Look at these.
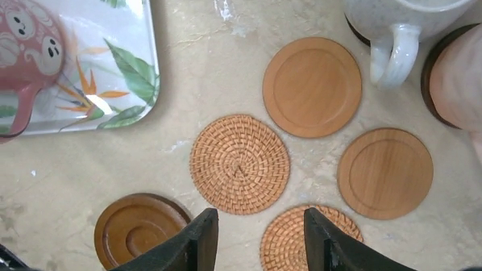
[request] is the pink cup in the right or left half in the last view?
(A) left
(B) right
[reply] (A) left
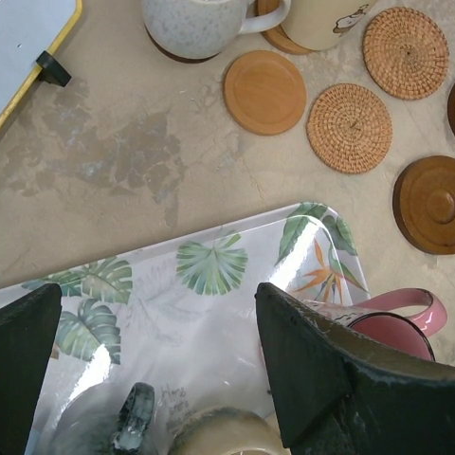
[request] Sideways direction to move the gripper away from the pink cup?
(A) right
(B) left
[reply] (B) left
